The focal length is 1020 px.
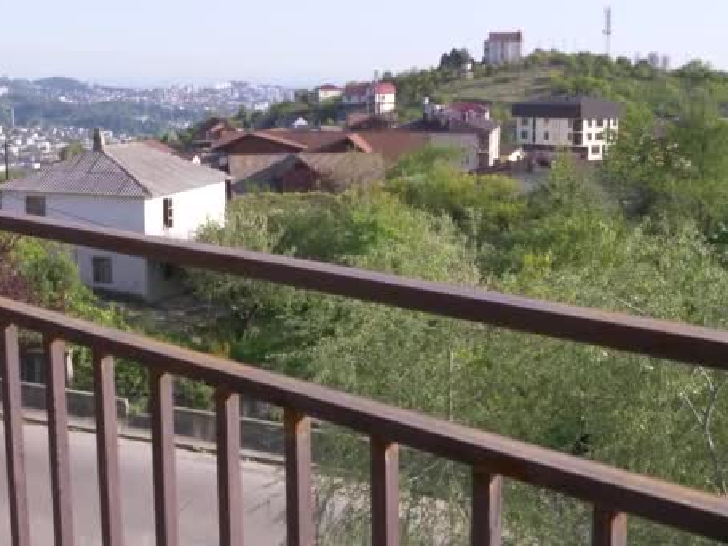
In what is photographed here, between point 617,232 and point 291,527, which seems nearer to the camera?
point 291,527

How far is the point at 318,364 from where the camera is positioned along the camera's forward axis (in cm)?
852

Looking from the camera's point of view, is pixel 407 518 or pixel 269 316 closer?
pixel 407 518

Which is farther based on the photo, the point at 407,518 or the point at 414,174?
the point at 414,174

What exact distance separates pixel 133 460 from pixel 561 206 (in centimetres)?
1952

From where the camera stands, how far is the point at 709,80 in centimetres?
7068

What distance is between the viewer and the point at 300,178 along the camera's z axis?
117 feet

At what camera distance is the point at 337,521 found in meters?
7.26

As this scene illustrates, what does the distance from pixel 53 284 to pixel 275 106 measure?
6307cm

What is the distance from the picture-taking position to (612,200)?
30.1 meters

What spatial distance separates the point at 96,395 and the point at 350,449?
17.8 feet

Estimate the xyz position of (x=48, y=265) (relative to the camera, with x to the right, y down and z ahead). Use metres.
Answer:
(-5.26, -0.12, 16.86)

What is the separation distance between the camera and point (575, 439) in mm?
6764

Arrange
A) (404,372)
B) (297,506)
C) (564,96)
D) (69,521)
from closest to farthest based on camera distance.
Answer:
(297,506)
(69,521)
(404,372)
(564,96)

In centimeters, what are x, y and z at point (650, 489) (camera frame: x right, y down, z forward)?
(23, 17, 84)

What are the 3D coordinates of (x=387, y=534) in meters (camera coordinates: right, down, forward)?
(0.02, 0.27, 1.06)

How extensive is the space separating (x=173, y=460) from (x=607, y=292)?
21.8 ft

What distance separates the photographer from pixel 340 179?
3481 cm

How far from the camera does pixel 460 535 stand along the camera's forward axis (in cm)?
667

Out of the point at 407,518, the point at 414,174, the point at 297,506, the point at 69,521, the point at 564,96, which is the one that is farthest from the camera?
the point at 564,96

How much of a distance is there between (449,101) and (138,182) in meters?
48.7

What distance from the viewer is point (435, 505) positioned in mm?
6635

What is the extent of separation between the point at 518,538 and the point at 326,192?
1079 inches
